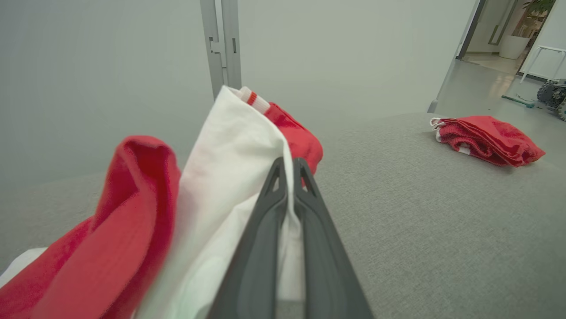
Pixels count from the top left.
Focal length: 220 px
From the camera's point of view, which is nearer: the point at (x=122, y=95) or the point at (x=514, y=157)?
The point at (x=514, y=157)
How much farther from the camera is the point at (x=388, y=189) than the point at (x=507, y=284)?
About 9.4 centimetres
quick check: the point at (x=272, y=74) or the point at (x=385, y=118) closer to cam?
The point at (x=385, y=118)
